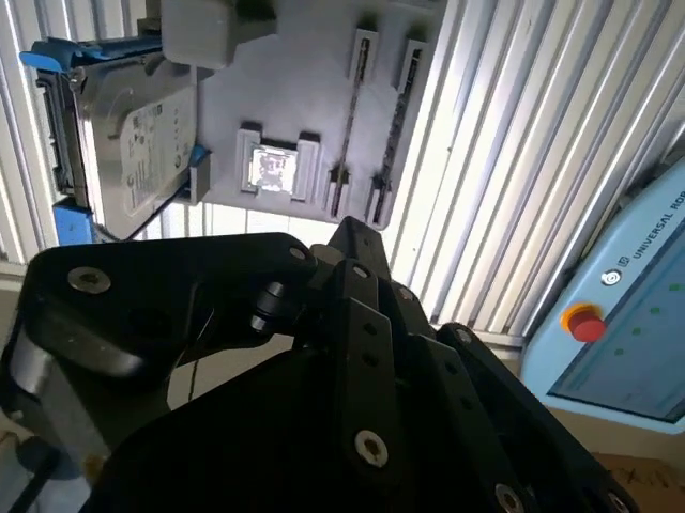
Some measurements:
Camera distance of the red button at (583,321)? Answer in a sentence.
I'd estimate 38.1 centimetres.

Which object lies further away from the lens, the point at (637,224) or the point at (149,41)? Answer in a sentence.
The point at (637,224) sits farther back.

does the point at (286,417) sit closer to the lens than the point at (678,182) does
Yes

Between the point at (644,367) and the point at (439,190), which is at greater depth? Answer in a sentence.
The point at (644,367) is the farther one.

